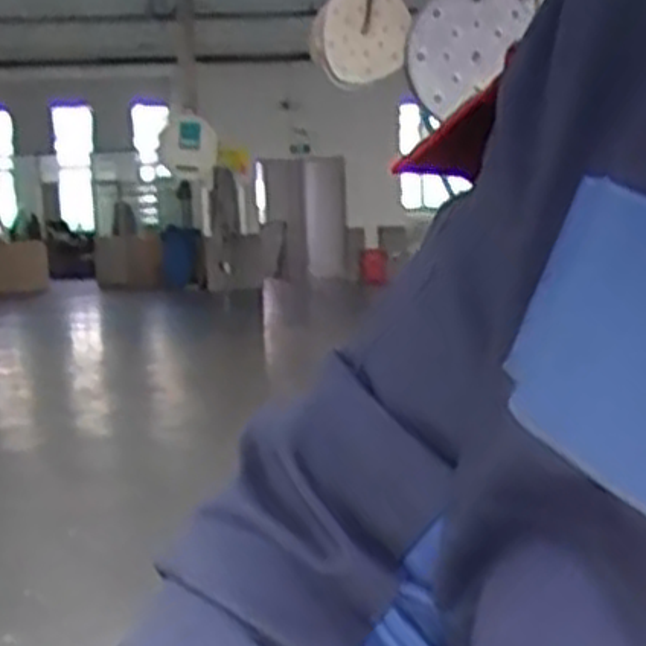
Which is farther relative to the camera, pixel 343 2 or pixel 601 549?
pixel 343 2

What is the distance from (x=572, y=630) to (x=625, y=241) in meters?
0.084

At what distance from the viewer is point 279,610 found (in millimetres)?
291

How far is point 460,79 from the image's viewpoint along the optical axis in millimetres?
1059

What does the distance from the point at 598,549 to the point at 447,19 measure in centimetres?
88.9

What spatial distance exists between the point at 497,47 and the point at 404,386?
2.751ft

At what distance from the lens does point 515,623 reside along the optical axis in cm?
23.5

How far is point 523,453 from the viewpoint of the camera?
8.88 inches

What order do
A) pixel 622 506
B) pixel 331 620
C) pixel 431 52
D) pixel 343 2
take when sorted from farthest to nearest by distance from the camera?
pixel 343 2 > pixel 431 52 > pixel 331 620 > pixel 622 506

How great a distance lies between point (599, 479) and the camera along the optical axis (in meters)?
0.207

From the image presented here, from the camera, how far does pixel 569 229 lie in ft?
0.813

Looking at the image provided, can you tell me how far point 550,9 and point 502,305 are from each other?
7.7 cm

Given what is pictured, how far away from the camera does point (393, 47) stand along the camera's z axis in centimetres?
146.5

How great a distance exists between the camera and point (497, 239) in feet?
0.898

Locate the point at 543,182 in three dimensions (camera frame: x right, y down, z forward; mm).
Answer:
(53, -34, 260)

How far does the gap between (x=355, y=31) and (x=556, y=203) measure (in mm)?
1222

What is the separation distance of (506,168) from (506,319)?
0.041 meters

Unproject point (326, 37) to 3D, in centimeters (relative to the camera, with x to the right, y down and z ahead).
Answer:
(0.5, -37.2, 140.7)

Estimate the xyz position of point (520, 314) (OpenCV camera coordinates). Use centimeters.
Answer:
(4.8, -0.2, 26.2)

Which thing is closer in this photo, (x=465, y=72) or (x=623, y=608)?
(x=623, y=608)

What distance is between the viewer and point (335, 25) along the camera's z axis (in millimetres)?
1405

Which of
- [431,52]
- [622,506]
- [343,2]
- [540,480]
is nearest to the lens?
[622,506]
